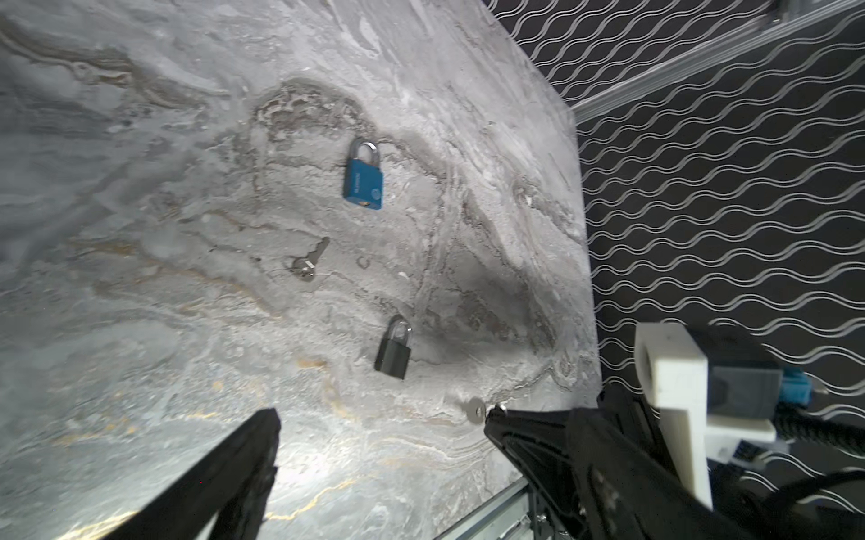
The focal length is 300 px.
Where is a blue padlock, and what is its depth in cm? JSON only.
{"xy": [365, 181], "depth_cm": 28.0}
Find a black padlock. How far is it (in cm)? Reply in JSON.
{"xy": [392, 361], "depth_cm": 28.0}
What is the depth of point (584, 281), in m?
0.69
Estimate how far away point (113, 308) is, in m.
0.17
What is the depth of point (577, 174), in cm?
76.2
